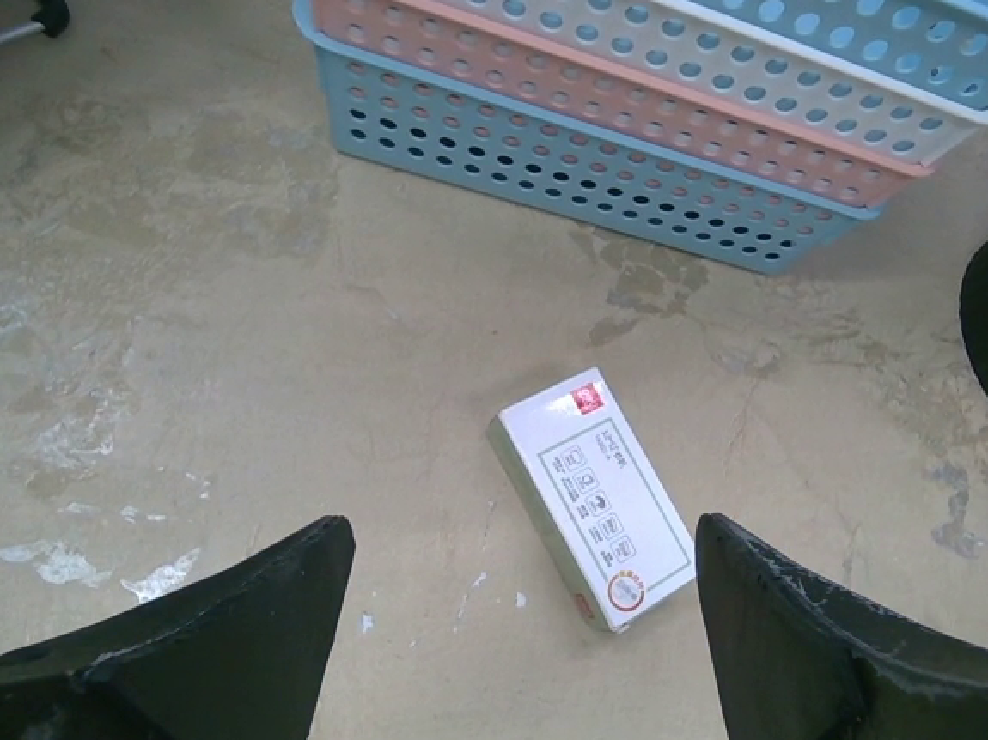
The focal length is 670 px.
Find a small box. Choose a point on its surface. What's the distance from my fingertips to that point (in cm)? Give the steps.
Where the fingertips would meet: at (521, 530), depth ≈ 14.8 cm
Small box: at (609, 524), depth ≈ 30.4 cm
Forward = object depth − fingertip depth = 30.4 − 14.8 = 15.6 cm
Right of the fingertips ≈ 3.1 cm
Down from the fingertips ≈ 2.4 cm
Distance = √(forward² + right² + down²) = √(15.6² + 3.1² + 2.4²) = 16.1 cm
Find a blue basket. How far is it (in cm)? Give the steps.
Position in the image: (399, 115)
Opposite edges: (321, 74), (802, 252)
Size in pixels = √((802 − 321)² + (252 − 74)²) = 513 px
True size ≈ 26.6 cm
Depth = focal length × true size ÷ size in pixels = 670 × 26.6 ÷ 513 = 34.7 cm
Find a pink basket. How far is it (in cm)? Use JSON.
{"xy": [456, 43], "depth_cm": 27.0}
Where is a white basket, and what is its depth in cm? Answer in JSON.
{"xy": [677, 42], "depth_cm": 25.6}
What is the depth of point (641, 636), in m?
0.330
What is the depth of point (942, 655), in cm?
7.3
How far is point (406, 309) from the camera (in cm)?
34.3
